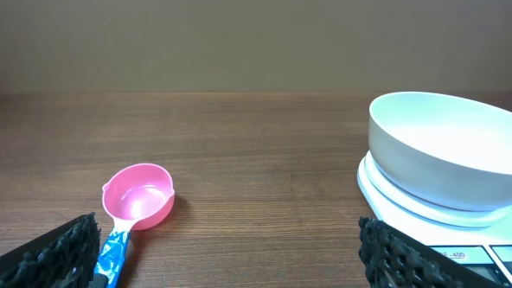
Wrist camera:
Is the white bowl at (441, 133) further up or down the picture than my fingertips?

up

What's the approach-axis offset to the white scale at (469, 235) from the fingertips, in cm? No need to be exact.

13 centimeters

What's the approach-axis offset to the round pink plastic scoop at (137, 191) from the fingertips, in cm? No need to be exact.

20 centimeters

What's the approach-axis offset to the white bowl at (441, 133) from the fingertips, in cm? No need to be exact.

25 centimeters

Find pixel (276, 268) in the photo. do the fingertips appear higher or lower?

higher

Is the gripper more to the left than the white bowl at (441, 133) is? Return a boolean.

true

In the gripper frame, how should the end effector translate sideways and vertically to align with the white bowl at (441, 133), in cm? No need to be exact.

26 centimeters to the right, then 9 centimeters down

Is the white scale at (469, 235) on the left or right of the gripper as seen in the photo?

right

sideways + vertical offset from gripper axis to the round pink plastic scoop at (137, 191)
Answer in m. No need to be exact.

0.12 meters to the left, then 0.14 meters down

